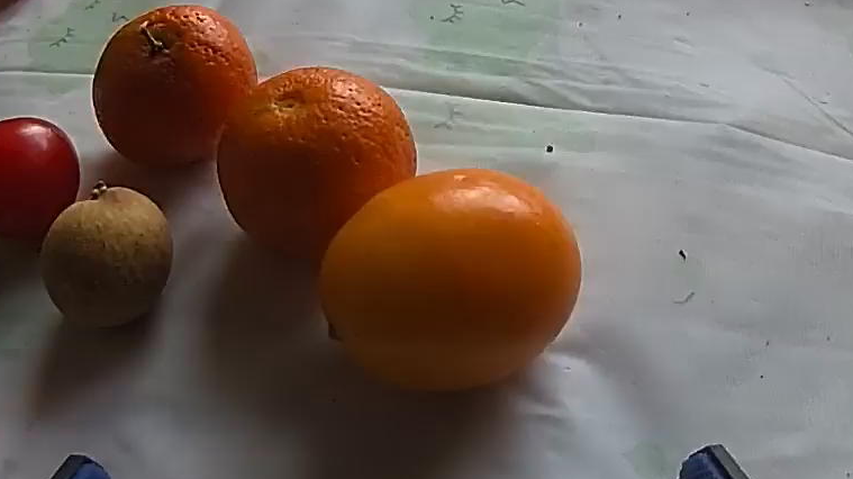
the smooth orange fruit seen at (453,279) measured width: 42 mm
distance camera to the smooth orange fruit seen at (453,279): 103 mm
